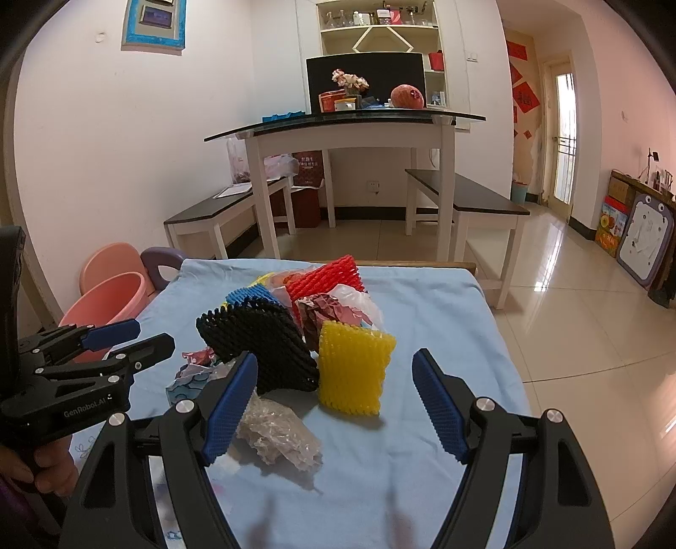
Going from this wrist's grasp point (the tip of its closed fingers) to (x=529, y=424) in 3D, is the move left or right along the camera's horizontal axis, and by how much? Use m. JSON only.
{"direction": "right", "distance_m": 0.067}

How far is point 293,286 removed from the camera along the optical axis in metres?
0.29

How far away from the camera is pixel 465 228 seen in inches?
30.92

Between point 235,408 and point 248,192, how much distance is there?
1.33m

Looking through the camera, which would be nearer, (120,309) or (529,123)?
(120,309)

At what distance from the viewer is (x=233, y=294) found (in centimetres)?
30.6

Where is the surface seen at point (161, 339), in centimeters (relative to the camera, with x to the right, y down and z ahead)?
(-12.2, 3.7, 15.0)

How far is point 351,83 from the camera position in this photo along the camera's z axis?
1100 mm

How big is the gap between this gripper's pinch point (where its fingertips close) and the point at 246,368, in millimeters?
48

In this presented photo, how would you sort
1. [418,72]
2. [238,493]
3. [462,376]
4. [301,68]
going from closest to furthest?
[238,493] < [462,376] < [418,72] < [301,68]

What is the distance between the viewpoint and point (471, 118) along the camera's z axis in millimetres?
451

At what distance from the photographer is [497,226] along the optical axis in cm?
77.6

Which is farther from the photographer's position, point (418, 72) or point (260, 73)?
point (260, 73)

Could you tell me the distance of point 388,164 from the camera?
1719mm

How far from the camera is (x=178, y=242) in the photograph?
3.485ft

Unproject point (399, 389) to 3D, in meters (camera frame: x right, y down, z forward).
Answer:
(0.058, 0.093, 0.218)

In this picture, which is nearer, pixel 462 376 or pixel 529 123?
pixel 462 376

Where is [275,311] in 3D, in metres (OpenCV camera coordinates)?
(-0.042, 0.017, 0.179)

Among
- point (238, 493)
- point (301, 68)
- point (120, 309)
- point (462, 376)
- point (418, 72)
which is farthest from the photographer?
point (301, 68)

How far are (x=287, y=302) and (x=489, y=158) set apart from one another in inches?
77.51

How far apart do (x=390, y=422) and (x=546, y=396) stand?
857mm

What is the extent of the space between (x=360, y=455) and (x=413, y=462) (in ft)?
0.14

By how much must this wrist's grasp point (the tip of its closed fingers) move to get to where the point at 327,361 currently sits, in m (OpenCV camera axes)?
(-0.008, 0.021, 0.065)

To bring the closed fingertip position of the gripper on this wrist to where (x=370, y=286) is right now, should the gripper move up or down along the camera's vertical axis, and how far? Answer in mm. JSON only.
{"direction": "up", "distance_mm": 36}

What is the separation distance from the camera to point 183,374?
0.674 feet

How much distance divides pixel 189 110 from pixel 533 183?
354.9 cm

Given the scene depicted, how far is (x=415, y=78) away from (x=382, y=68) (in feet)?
0.70
